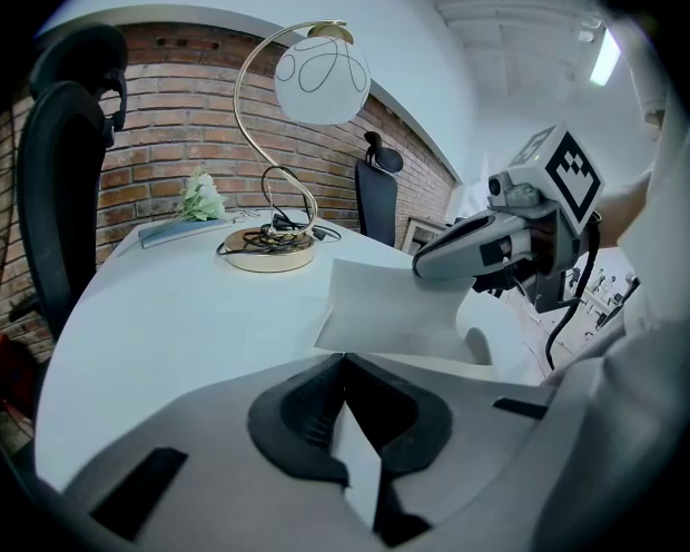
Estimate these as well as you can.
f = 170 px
Find the distance between the spot at (373, 206) and the spot at (422, 140). Answer in centimeters. around 106.3 centimetres
Need the closer of the spot at (373, 206) and the spot at (204, 197) to the camera. the spot at (204, 197)
What is the depth value of the spot at (248, 247) in centimeters? around 21.2 centimetres
Estimate the distance from the camera to the spot at (422, 140). Answer in centimeters. around 114.1 centimetres
Which lies at a shorter distance from the camera: the spot at (461, 198) or the spot at (344, 140)? the spot at (344, 140)
Give me the range from the camera to the spot at (413, 167). Answer in centimeters. around 124.1 centimetres
